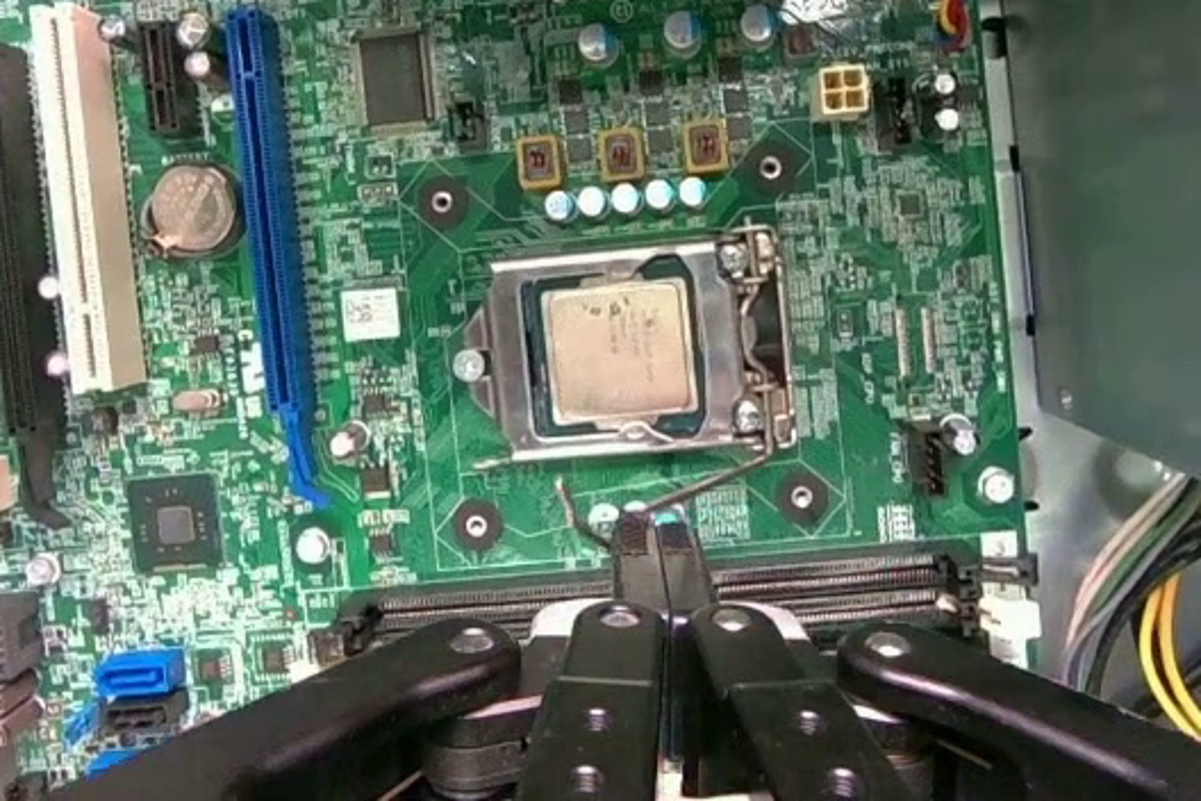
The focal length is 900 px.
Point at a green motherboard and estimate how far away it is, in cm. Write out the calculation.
Pixel: (556, 174)
Opposite edges: (137, 311), (995, 207)
Apparent size = √((995 − 137)² + (311 − 207)²) = 864 px
Physical size ≈ 20.2 cm
Depth = focal length × physical size ÷ apparent size = 900 × 20.2 ÷ 864 = 21.0 cm
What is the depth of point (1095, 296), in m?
0.180
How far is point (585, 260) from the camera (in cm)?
20.5
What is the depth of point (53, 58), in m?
0.198
